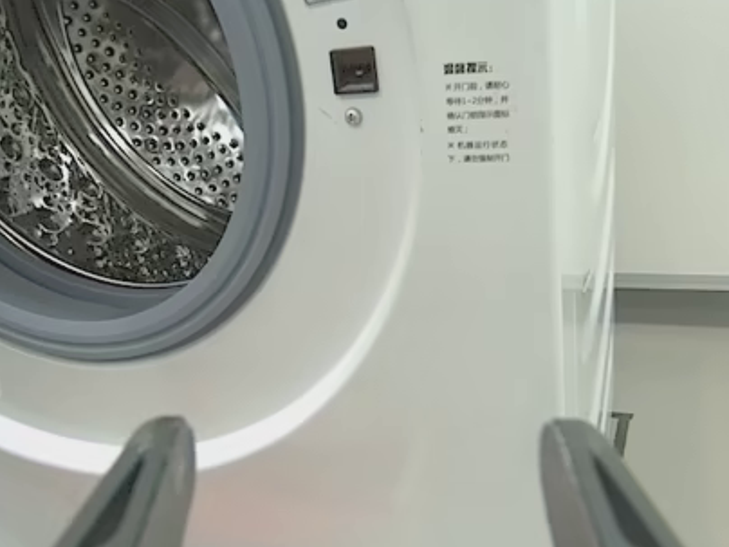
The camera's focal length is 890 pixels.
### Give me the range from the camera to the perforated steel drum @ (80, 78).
Depth: 33.6 inches.

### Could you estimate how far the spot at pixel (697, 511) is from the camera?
About 31.6 inches from the camera.

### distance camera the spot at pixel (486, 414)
The depth is 18.3 inches.

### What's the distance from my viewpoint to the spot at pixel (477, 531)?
It's 19.7 inches away.

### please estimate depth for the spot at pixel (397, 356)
It's 18.3 inches away.

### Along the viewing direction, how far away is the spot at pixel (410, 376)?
Close to 18.4 inches.

